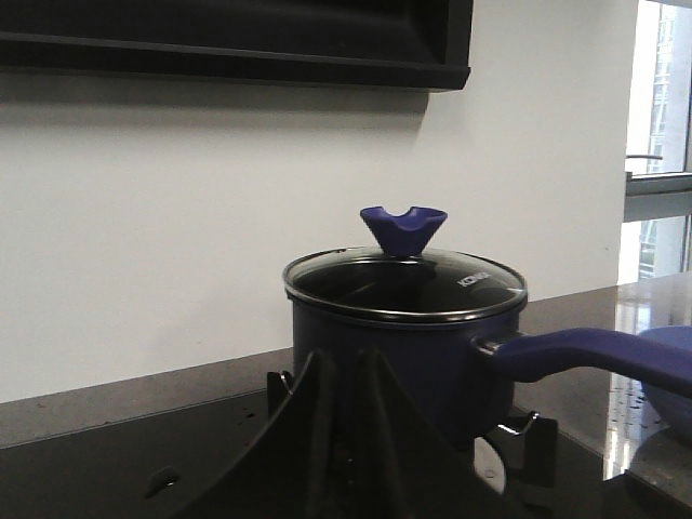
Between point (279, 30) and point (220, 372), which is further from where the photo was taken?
point (220, 372)

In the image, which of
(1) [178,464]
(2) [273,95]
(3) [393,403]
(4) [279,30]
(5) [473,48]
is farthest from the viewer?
(5) [473,48]

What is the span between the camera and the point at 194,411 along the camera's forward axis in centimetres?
50.0

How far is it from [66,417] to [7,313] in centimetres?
11.2

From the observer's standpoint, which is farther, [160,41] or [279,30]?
[279,30]

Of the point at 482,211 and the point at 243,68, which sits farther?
the point at 482,211

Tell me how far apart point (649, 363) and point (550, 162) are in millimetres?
566

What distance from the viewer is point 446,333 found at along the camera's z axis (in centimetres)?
30.2

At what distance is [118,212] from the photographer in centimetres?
52.5

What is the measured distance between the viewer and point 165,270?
1.822 ft

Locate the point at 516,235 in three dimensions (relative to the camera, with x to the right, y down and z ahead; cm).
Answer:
(24.0, -0.4, 75.5)

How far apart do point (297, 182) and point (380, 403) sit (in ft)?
1.74

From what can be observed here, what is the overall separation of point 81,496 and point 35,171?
0.28 meters

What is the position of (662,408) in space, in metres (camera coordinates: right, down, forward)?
(0.266, 0.143, 0.453)

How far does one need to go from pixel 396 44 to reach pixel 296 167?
0.17 metres

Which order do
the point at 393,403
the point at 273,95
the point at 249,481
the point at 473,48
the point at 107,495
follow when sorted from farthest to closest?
1. the point at 473,48
2. the point at 273,95
3. the point at 107,495
4. the point at 393,403
5. the point at 249,481

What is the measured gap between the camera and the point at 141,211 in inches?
21.03

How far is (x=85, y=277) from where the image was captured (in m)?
0.52

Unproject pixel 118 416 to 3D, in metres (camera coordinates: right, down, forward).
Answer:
(-0.209, 0.164, 0.493)

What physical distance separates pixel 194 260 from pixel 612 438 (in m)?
0.42

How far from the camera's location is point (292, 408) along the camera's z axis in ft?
0.27

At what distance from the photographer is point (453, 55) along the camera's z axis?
1.922 ft

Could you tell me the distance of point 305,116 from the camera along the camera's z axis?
23.35 inches
